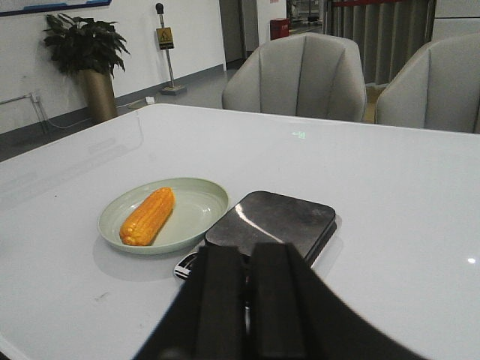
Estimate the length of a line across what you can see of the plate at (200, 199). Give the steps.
Real size ~ 19.2 cm
Opposite edges: (99, 230), (228, 202)
Apparent size = sqrt((228 - 99)**2 + (230 - 202)**2) = 132 px
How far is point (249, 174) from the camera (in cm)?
70.2
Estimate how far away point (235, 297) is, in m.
0.09
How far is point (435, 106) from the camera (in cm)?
103.9
